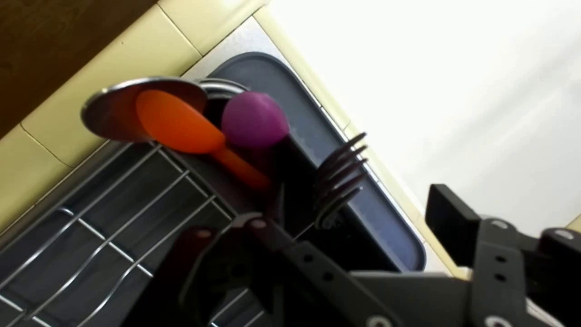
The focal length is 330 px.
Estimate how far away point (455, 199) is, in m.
0.14
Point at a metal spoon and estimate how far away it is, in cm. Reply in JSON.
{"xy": [107, 111], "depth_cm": 12.2}
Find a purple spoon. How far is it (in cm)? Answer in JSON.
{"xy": [254, 118], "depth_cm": 15.5}
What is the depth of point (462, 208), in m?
0.13
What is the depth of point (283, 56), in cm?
32.2
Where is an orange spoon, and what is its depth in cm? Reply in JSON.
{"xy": [177, 121], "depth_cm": 14.5}
